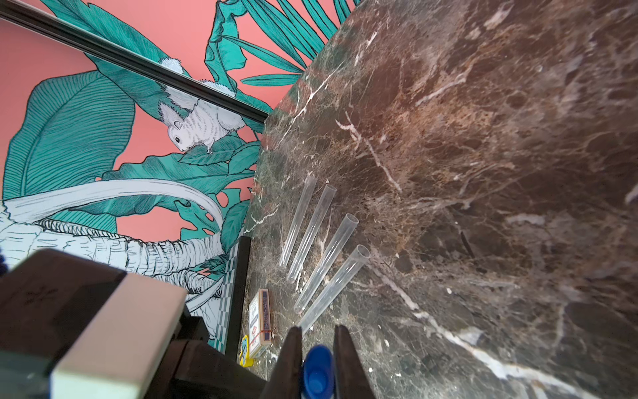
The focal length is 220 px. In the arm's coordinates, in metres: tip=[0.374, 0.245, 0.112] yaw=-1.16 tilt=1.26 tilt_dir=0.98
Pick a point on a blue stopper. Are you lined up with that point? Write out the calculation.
Blue stopper: pixel (320, 362)
Spot straight below the gripper: (451, 331)
Error right in the image ~ 0.017 m (measured in the arm's xy plane; from this camera angle, the point appears left of the landing spot)
Error up in the image ~ -0.008 m
Image right, in the arm's axes = (cos(yaw), sin(yaw)) = (cos(-1.16), sin(-1.16)) = (0.399, -0.917)
Image up, in the arm's axes = (-sin(yaw), cos(yaw)) = (0.917, 0.399)
Move = error right * image right + error up * image up = 0.017 * (0.399, -0.917) + (-0.008) * (0.917, 0.399) = (-0.001, -0.019) m
Goal = tip + move = (0.374, 0.245) + (-0.001, -0.019) = (0.373, 0.226) m
Length of the move = sqrt((-0.001)**2 + (-0.019)**2) = 0.019 m
Lined up (within 0.02 m)? 0.019 < 0.02, so yes
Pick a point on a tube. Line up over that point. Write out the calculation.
Tube: pixel (349, 223)
Spot straight below the gripper: (451, 331)
Error right in the image ~ -0.075 m
Error up in the image ~ 0.091 m
Image right, in the arm's axes = (cos(yaw), sin(yaw)) = (cos(-1.16), sin(-1.16)) = (0.399, -0.917)
Image up, in the arm's axes = (-sin(yaw), cos(yaw)) = (0.917, 0.399)
Move = error right * image right + error up * image up = -0.075 * (0.399, -0.917) + 0.091 * (0.917, 0.399) = (0.054, 0.105) m
Goal = tip + move = (0.374, 0.245) + (0.054, 0.105) = (0.428, 0.350) m
Length of the move = sqrt(0.054**2 + 0.105**2) = 0.118 m
Lined up already (within 0.02 m)? 0.118 >= 0.02, so no
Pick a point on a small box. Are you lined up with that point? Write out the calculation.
Small box: pixel (260, 335)
Spot straight below the gripper: (451, 331)
Error right in the image ~ -0.305 m
Error up in the image ~ -0.011 m
Image right, in the arm's axes = (cos(yaw), sin(yaw)) = (cos(-1.16), sin(-1.16)) = (0.399, -0.917)
Image up, in the arm's axes = (-sin(yaw), cos(yaw)) = (0.917, 0.399)
Move = error right * image right + error up * image up = -0.305 * (0.399, -0.917) + (-0.011) * (0.917, 0.399) = (-0.132, 0.275) m
Goal = tip + move = (0.374, 0.245) + (-0.132, 0.275) = (0.242, 0.520) m
Length of the move = sqrt((-0.132)**2 + 0.275**2) = 0.305 m
Lined up (within 0.02 m)? 0.305 >= 0.02, so no
